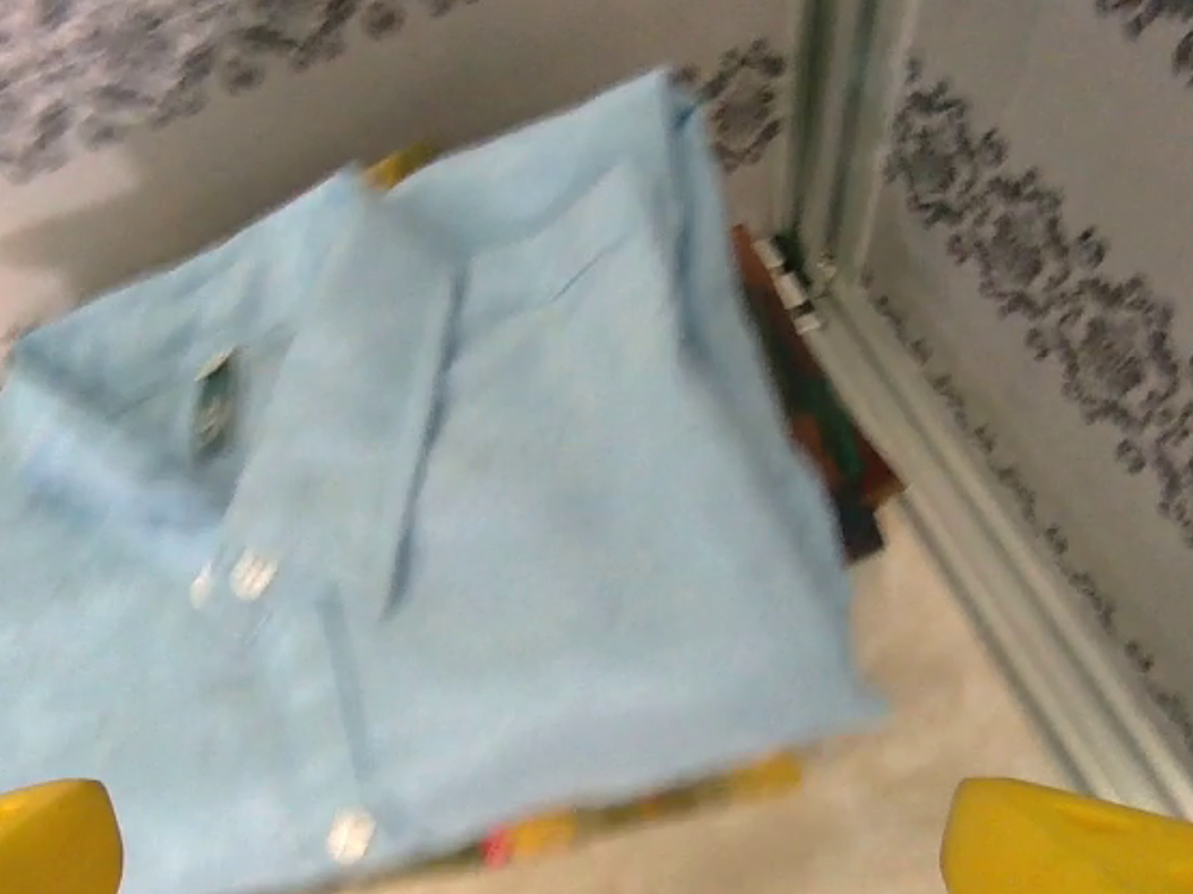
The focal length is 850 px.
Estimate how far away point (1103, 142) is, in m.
0.275
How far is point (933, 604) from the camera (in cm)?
35.5
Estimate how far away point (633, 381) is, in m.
0.220
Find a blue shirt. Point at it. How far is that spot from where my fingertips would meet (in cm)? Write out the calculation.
Where the fingertips would meet: pixel (532, 822), depth ≈ 9.3 cm
Blue shirt: pixel (398, 538), depth ≈ 23.1 cm
Forward = object depth - fingertip depth = 23.1 - 9.3 = 13.8 cm
Right of the fingertips ≈ -3.6 cm
Down from the fingertips ≈ -2.6 cm
Total distance = √(forward² + right² + down²) = √(13.8² + (-3.6)² + (-2.6)²) = 14.5 cm
